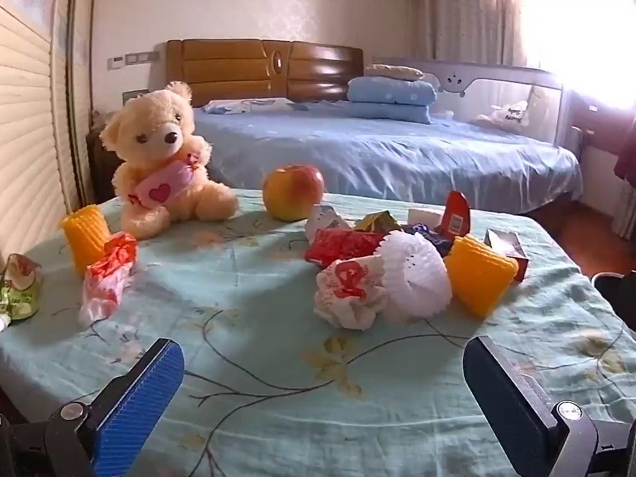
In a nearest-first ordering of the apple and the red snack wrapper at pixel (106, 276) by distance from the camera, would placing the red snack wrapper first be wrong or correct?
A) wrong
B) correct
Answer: B
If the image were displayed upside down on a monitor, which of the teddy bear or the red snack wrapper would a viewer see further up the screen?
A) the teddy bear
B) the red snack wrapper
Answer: B
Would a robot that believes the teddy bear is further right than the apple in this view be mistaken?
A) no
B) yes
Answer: B
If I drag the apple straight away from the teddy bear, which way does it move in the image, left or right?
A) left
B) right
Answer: B
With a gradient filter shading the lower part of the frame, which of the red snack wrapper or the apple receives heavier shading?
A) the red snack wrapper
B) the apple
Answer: A
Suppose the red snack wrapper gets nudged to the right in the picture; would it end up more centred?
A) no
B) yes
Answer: B
